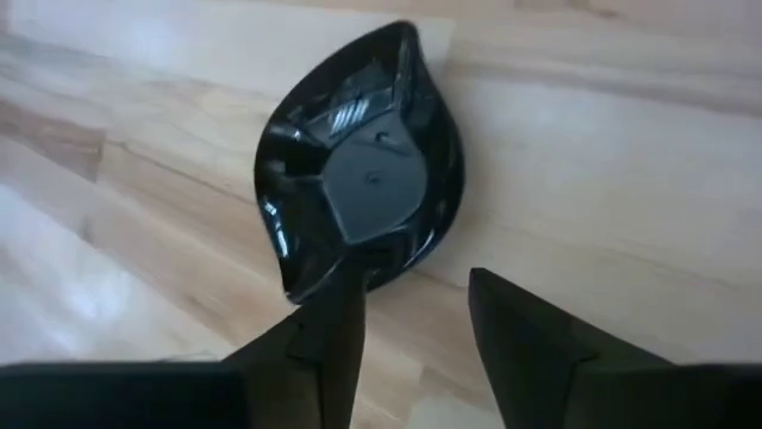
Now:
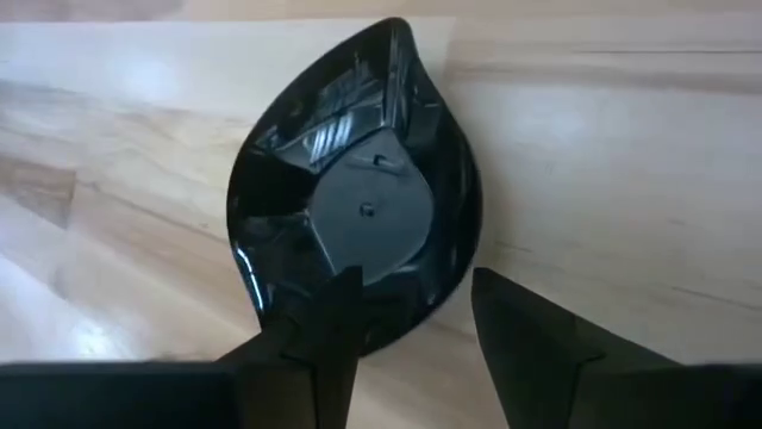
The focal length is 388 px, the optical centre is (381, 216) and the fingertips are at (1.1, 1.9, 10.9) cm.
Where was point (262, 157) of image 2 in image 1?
[289, 129]
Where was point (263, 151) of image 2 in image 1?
[293, 124]
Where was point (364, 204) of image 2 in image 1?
[370, 173]
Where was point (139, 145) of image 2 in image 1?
[166, 111]
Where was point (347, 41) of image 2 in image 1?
[364, 36]
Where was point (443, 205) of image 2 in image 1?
[433, 175]
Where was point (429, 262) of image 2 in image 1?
[417, 222]
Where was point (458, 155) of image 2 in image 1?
[450, 136]
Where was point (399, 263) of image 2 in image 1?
[394, 224]
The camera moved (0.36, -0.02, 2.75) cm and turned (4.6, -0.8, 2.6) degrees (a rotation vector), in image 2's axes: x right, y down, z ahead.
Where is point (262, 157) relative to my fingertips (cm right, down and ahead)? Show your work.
Same point in image 1: (289, 129)
Lens distortion: small
Without the rotation = (289, 129) rotated by (-4.6, 0.8, -2.6) degrees = (293, 165)
Disparity in x = 293 − 262 = 31 px
Pixels from centre = 293 − 381 = -88 px
Depth = (focal length × move right − pixels from centre × move ahead) / disparity = (388 × 0.36 − (-88) × 2.75) / 31 = (139.68 − (-242)) / 31 = 381.68 / 31 = 12.3 cm
Right of the camera = (x − centre x) × depth / focal length = (262 − 381) × 12.3 / 388 = -3.8 cm
Down from the camera = (y − centre y) × depth / focal length = (157 − 216) × 12.3 / 388 = -1.9 cm
Offset = (right, down, depth) − fingertips = (-3.8, -1.9, 12.3) − (1.1, 1.9, 10.9) = (-4.9, -3.8, 1.4) cm
Between the fingers? no
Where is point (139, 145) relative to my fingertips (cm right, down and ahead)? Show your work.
Same point in image 1: (166, 111)
Lens distortion: small
Without the rotation = (166, 111) rotated by (-4.6, 0.8, -2.6) degrees = (173, 154)
Disparity in x = 173 − 139 = 34 px
Pixels from centre = 173 − 381 = -208 px
Depth = (focal length × move right − pixels from centre × move ahead) / disparity = (388 × 0.36 − (-208) × 2.75) / 34 = (139.68 − (-572)) / 34 = 711.68 / 34 = 20.9 cm
Right of the camera ≈ -13.2 cm
Down from the camera ≈ -3.8 cm
Offset = (right, down, depth) − fingertips = (-13.2, -3.8, 20.9) − (1.1, 1.9, 10.9) = (-14.3, -5.7, 10.0) cm
Between the fingers? no
